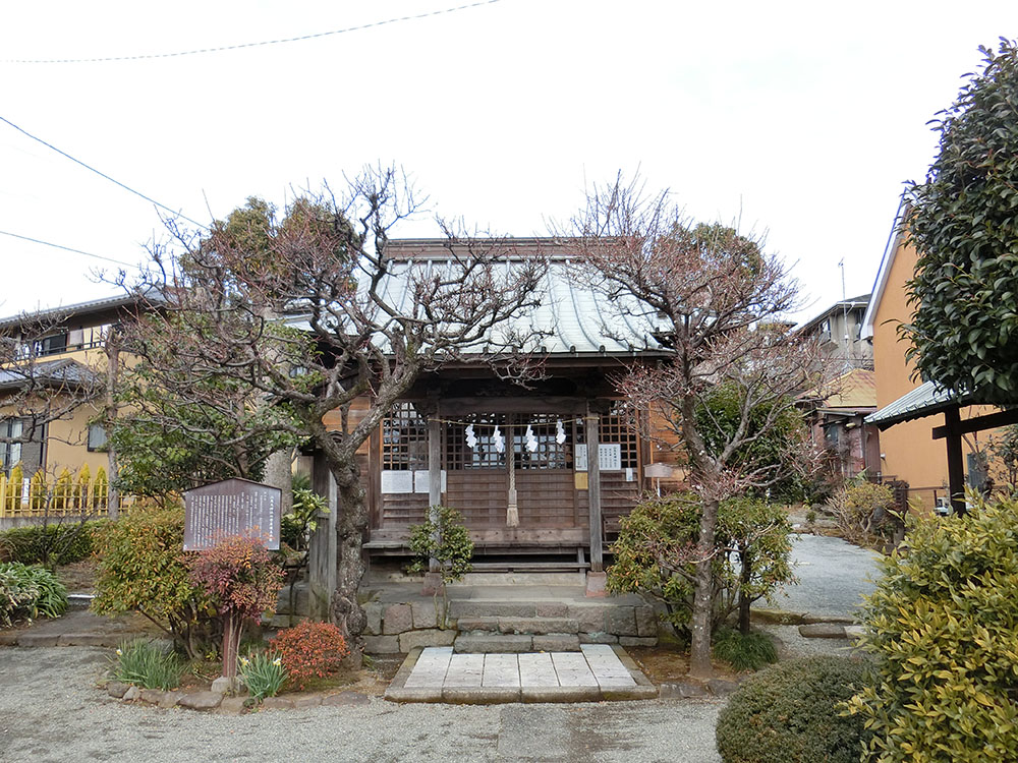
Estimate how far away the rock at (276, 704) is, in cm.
702.0
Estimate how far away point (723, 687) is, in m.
7.40
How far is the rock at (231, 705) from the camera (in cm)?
688.7
